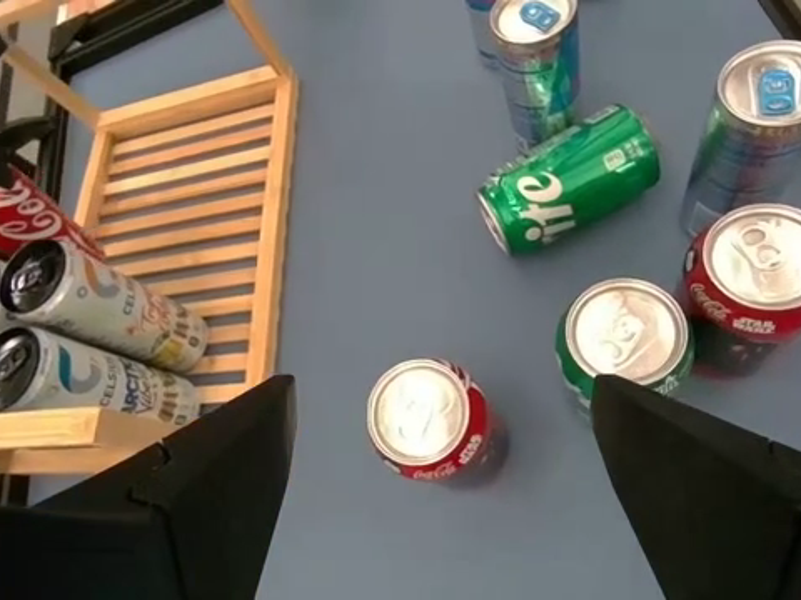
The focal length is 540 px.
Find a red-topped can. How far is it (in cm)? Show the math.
Position in the image: (761, 277)
Edge pixels: (748, 205), (775, 346)
Size in pixels = √((775 - 748)² + (346 - 205)²) = 144 px
Physical size ≈ 7.0 cm
Depth = focal length × physical size / size in pixels = 540 × 7.0 / 144 = 26.2 cm
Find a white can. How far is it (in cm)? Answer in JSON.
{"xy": [67, 294], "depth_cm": 34.8}
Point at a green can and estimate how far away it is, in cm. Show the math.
Position in the image: (586, 172)
Edge pixels: (490, 226), (652, 136)
Size in pixels = √((652 - 490)² + (226 - 136)²) = 185 px
Physical size ≈ 12.2 cm
Depth = focal length × physical size / size in pixels = 540 × 12.2 / 185 = 35.6 cm
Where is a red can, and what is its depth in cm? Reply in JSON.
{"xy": [0, 217], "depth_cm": 38.1}
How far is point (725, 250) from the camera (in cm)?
26.0
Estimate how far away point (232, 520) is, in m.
0.075
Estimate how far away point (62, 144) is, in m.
0.652
